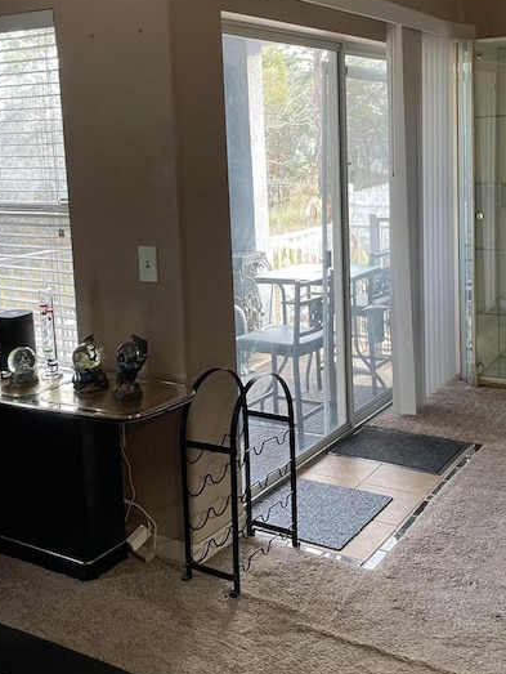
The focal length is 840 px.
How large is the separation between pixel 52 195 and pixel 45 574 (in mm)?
1318

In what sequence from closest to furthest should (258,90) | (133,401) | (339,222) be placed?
(133,401) → (258,90) → (339,222)

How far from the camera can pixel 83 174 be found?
291 centimetres

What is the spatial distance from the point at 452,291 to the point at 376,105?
1.21 metres

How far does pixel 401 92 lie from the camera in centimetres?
389

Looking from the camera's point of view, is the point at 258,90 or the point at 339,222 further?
the point at 339,222

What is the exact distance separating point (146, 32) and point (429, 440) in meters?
2.31

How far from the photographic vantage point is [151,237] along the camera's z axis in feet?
9.14

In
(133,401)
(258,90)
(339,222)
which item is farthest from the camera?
(339,222)

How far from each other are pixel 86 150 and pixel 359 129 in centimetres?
159

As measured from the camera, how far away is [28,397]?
2.77m

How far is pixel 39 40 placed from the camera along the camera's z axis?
2.94 m

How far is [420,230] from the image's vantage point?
13.8 feet

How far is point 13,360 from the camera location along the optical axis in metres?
2.91

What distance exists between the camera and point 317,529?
10.5 ft

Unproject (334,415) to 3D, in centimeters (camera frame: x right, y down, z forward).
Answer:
(39, 37, 406)

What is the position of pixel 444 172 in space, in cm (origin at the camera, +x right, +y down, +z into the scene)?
(104, -90, 451)

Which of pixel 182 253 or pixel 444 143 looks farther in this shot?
pixel 444 143

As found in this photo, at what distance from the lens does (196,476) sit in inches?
115

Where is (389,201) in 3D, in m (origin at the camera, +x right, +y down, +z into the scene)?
(0.69, -0.68, 4.18)

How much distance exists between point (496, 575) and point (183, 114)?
1.80 meters

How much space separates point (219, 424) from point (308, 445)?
0.93 metres

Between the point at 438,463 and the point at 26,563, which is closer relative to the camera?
the point at 26,563
